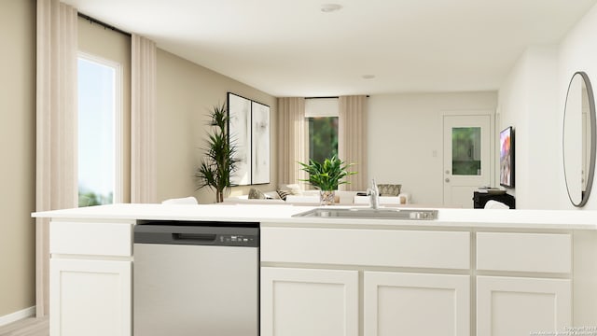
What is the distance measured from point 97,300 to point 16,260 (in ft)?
5.81

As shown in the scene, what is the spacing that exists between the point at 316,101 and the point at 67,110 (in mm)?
6546

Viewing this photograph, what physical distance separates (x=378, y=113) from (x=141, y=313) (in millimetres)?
8110

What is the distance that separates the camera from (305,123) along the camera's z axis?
1058 cm

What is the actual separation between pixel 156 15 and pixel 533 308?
3862 millimetres

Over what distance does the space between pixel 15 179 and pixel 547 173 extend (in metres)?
5.28

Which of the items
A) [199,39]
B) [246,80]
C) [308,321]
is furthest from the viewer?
[246,80]

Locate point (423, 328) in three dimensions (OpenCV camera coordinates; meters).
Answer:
(0.54, 0.70, 2.30)

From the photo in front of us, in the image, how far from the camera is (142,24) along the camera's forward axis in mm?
4984

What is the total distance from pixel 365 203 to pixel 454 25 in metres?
2.04

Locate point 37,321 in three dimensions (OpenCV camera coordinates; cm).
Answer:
(-197, 116, 397)

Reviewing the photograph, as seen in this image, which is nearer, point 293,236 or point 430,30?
point 293,236

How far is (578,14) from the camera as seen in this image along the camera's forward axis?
471cm

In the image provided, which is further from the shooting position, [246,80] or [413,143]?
[413,143]

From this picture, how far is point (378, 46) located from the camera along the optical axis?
5.86 meters

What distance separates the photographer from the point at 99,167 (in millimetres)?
5070

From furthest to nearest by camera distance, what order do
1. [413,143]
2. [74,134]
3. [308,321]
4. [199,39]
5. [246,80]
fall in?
1. [413,143]
2. [246,80]
3. [199,39]
4. [74,134]
5. [308,321]

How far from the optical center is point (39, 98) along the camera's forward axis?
13.4 feet

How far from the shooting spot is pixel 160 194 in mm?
6027

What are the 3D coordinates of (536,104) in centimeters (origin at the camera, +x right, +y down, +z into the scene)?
(269, -72, 593)

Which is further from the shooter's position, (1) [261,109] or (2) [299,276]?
(1) [261,109]

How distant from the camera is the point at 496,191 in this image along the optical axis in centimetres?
726

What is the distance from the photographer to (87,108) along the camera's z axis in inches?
193
